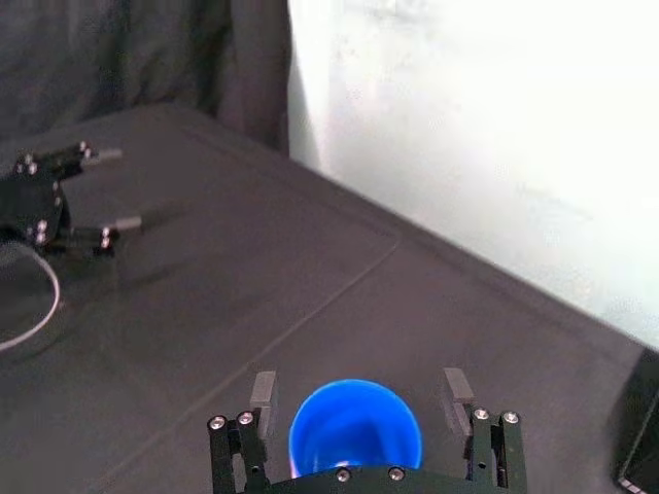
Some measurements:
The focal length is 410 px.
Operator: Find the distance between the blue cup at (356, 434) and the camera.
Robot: 24.2 centimeters
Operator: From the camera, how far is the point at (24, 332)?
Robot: 36.6 centimeters
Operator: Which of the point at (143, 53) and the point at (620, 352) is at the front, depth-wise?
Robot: The point at (620, 352)
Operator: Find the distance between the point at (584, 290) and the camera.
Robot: 66.3 centimeters
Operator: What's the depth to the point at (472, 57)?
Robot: 62.3 centimeters
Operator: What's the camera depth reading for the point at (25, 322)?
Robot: 37.4 centimeters
